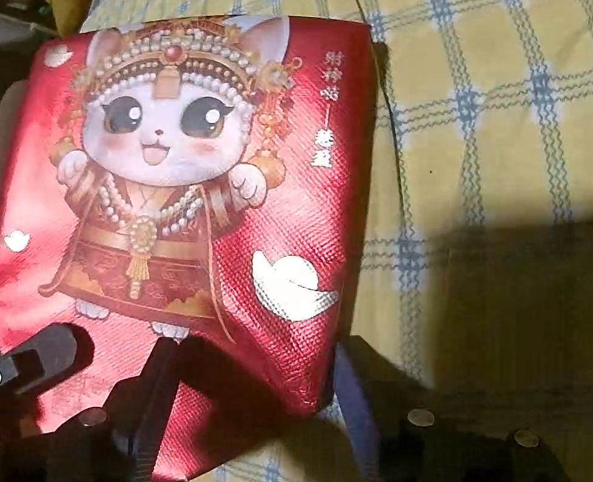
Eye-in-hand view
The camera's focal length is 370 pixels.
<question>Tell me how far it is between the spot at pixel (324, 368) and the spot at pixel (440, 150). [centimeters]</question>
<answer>8.2</answer>
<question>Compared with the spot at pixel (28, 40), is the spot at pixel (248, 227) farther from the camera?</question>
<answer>no</answer>
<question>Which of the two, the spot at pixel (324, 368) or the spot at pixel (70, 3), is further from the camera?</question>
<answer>spot at pixel (70, 3)</answer>
